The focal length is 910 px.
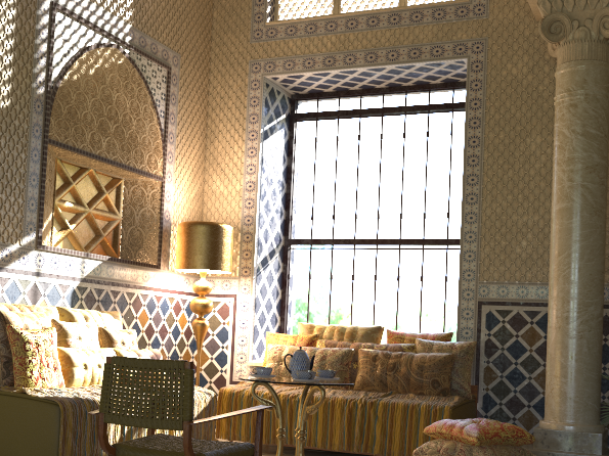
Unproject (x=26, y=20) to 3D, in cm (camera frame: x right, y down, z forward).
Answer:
(-287, -213, 940)

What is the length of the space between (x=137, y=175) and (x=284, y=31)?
3.00 metres

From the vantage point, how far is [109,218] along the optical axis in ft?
36.5

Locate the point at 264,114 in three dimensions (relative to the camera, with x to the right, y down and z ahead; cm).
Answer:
(-56, -157, 1270)

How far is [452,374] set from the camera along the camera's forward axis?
10.6 meters

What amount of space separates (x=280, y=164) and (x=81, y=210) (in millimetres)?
3532

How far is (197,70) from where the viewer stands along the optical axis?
1270 cm

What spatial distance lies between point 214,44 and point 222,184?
2034mm

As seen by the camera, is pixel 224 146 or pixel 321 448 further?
pixel 224 146

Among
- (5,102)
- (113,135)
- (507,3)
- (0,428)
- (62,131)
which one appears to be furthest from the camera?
(507,3)

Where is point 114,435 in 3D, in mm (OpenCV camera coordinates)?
(-1803, 1962, 8399)

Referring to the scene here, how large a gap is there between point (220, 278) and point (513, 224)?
402 cm

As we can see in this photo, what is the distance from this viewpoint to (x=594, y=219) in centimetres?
992

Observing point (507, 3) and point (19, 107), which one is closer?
point (19, 107)

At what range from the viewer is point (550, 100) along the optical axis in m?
11.1

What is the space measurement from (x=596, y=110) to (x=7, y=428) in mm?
6902

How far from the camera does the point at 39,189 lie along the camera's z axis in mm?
9517

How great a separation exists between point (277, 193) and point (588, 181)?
4643mm

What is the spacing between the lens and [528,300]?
35.8ft

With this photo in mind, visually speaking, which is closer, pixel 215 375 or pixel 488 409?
pixel 488 409

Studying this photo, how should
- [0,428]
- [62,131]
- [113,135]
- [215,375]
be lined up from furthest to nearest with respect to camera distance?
[215,375] → [113,135] → [62,131] → [0,428]

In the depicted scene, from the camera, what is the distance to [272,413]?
10520 millimetres

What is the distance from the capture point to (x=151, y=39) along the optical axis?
11.6 meters
